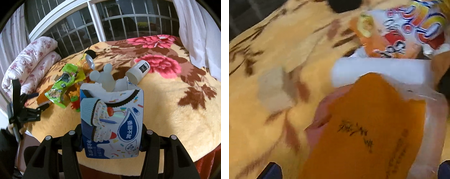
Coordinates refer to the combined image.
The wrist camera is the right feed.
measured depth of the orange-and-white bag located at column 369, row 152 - 104 mm.
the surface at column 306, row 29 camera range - 360 mm.
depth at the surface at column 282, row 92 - 207 mm.
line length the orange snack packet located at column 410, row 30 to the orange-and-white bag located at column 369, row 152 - 133 mm.
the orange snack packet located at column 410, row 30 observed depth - 181 mm.
